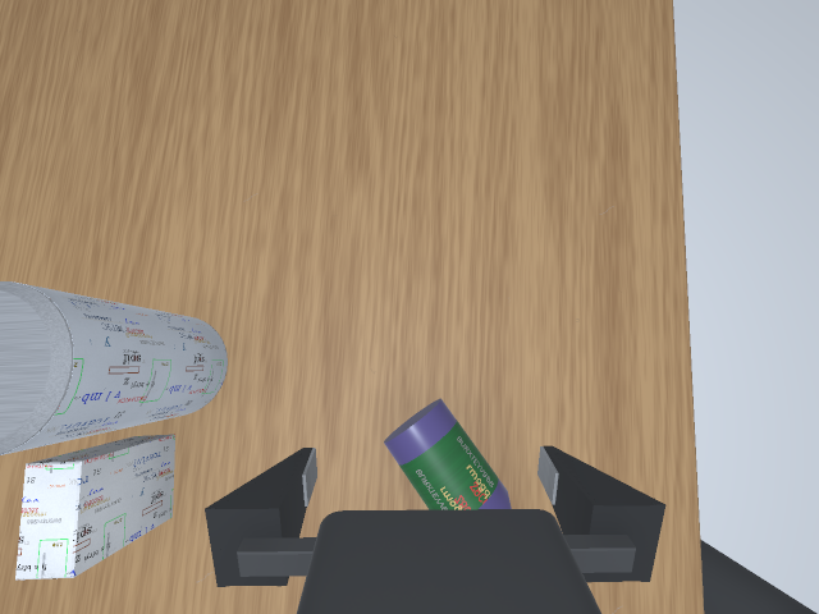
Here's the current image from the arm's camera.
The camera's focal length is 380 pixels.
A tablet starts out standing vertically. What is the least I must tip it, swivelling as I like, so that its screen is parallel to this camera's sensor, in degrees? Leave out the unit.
81
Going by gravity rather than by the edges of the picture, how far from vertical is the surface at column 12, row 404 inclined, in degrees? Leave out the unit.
90
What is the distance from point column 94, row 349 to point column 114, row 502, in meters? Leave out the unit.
0.103
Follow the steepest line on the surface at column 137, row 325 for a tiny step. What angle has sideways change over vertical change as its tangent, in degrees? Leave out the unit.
0
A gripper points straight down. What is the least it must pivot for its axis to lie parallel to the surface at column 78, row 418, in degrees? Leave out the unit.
0
